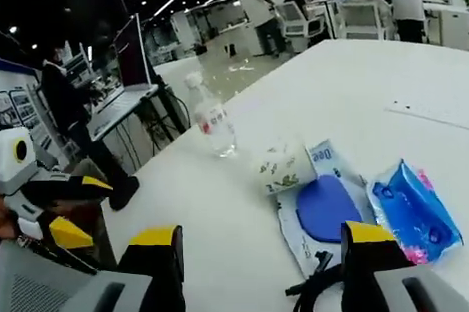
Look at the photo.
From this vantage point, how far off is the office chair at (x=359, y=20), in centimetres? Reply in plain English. 181.8 cm, roughly.
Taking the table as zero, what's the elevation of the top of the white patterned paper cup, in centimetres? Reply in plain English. It reaches 7.5 cm.
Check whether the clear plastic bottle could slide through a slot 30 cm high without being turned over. Yes.
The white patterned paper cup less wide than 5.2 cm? No.
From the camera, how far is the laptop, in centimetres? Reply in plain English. That's 61.1 cm.
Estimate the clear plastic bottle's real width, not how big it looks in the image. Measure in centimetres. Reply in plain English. Looks like 5.8 cm.
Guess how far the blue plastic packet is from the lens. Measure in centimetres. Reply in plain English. It's 20.1 cm away.
